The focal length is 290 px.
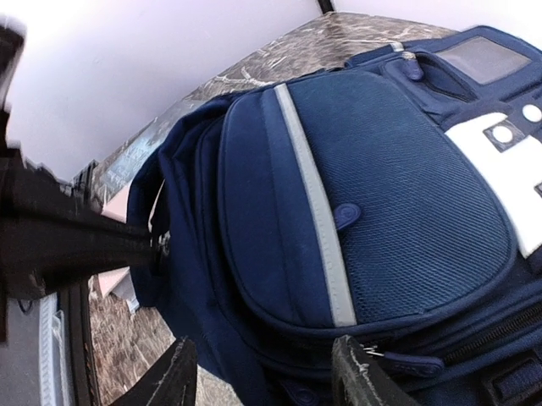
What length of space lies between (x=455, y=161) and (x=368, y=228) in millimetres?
72

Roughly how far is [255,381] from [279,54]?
572 millimetres

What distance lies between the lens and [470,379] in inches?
3.78

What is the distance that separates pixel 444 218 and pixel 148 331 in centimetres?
26.7

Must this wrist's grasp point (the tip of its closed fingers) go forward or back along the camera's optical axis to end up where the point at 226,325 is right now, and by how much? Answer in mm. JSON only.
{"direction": "forward", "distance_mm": 31}

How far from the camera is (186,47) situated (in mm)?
576

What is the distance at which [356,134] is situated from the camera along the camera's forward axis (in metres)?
0.194

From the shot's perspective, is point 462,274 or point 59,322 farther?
point 59,322

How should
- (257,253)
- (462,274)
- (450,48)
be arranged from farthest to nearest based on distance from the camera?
(450,48) > (257,253) > (462,274)

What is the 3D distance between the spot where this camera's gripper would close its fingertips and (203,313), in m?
0.044

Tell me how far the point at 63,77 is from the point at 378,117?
0.623 metres

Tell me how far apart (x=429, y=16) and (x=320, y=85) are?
0.398 metres

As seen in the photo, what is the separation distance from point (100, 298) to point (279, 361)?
285 mm

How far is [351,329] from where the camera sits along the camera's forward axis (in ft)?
0.363

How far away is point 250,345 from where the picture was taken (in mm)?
126

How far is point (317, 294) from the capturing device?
0.127 m

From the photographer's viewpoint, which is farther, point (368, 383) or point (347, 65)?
point (347, 65)

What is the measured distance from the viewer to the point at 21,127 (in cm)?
48.7

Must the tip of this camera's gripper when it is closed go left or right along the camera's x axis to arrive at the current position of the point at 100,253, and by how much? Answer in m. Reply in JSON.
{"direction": "left", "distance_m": 0.073}

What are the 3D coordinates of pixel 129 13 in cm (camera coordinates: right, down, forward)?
(-28.2, -40.1, 47.4)

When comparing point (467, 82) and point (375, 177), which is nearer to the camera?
point (375, 177)

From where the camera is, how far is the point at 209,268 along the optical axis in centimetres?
14.6

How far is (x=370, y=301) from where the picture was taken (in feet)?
0.389

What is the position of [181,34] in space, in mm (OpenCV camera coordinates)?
(-181, -376, 552)

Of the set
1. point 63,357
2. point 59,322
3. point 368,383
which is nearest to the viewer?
point 368,383

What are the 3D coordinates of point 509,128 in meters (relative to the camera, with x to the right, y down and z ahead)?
(0.174, -0.053, 0.149)

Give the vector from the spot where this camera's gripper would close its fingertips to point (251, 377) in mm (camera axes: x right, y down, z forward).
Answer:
(-6, 26, 20)
